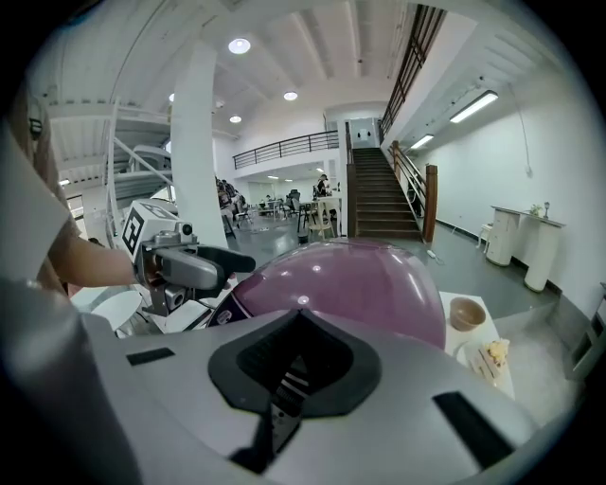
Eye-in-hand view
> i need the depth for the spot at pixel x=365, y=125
5.550 metres
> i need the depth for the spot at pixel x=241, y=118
5.984 metres
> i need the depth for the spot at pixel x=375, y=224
2.616 metres
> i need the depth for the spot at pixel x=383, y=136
4.455 metres
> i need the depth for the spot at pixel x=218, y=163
6.106 metres
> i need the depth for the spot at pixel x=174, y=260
0.120 metres
